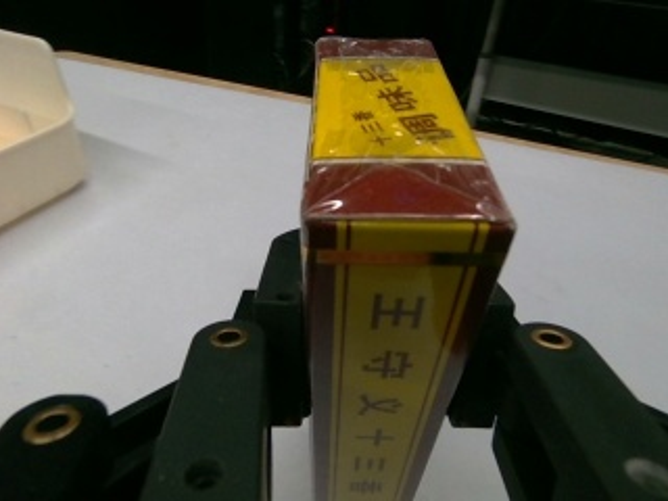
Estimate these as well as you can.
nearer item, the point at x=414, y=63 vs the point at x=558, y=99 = point at x=414, y=63
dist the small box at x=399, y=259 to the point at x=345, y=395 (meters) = 0.030
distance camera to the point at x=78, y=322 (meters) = 0.226
